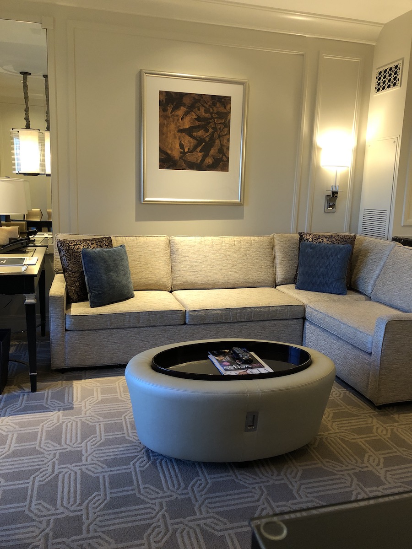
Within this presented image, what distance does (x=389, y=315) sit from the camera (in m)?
2.68

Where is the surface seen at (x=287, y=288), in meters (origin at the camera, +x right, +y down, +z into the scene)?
(0.68, 0.12, 3.91)

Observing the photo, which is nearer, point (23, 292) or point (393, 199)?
point (23, 292)

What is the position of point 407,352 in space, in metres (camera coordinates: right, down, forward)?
(1.16, 0.45, 2.70)

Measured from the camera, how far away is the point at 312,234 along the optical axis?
4.01 meters

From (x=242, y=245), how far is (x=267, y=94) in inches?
54.1

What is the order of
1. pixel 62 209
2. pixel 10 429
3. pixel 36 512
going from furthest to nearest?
pixel 62 209
pixel 10 429
pixel 36 512

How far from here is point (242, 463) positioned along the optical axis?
2178 millimetres

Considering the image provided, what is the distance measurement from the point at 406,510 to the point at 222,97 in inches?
138

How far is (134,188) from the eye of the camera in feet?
13.0

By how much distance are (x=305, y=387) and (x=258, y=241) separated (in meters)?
2.11

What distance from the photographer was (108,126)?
12.6 ft

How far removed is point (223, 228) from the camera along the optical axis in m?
4.25

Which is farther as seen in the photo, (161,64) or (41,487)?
(161,64)

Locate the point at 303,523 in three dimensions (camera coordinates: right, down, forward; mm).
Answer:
(250, 641, 1209)

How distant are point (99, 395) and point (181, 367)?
801 millimetres

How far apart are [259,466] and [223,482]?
0.21 metres

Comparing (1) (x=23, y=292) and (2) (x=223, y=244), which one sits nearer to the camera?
(1) (x=23, y=292)

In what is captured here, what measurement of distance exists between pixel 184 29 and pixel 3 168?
6.02 feet

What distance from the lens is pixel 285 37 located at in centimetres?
408

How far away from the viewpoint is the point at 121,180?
154 inches

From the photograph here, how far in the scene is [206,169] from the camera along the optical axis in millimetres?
4094

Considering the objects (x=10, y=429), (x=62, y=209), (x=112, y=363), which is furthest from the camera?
(x=62, y=209)
